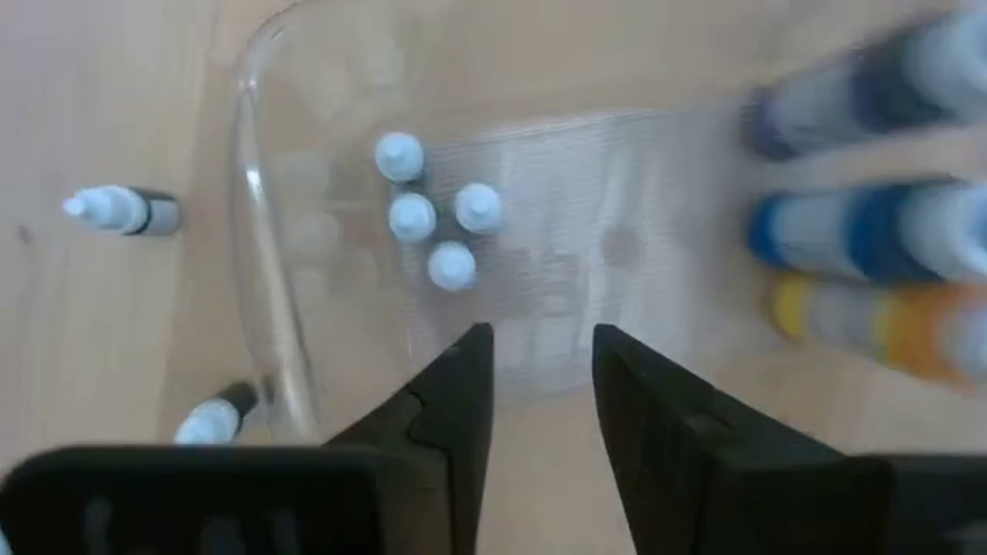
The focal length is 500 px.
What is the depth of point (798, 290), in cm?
21.2
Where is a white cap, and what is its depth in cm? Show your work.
Pixel: (451, 261)
Endpoints: (427, 266), (475, 266)
Span in the image = 475 - 427 = 48 px
Physical span ≈ 1.8 cm
Distance from the camera = focal length × physical span / span in the image = 500 × 1.8 / 48 = 18.8 cm
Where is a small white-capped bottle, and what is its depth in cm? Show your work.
Pixel: (412, 210)
Endpoints: (412, 193), (412, 241)
Span in the image = 241 - 193 = 48 px
Physical span ≈ 1.7 cm
Distance from the camera = focal length × physical span / span in the image = 500 × 1.7 / 48 = 17.7 cm
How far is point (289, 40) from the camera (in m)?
0.208
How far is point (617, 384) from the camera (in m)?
0.088
